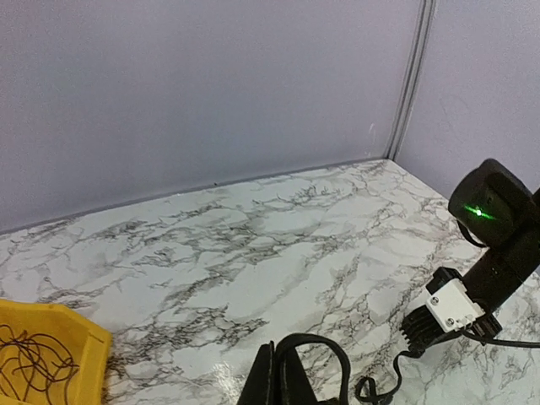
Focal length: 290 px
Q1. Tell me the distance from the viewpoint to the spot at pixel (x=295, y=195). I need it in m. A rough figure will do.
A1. 0.58

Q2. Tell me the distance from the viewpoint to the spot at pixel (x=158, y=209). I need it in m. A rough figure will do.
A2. 0.50

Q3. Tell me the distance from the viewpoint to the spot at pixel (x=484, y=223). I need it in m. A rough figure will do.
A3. 0.21

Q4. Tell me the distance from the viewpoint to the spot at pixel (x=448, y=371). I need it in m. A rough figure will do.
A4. 0.28

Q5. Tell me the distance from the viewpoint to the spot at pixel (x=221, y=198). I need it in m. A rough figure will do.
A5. 0.54

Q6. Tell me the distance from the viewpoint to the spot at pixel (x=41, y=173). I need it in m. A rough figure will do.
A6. 0.40

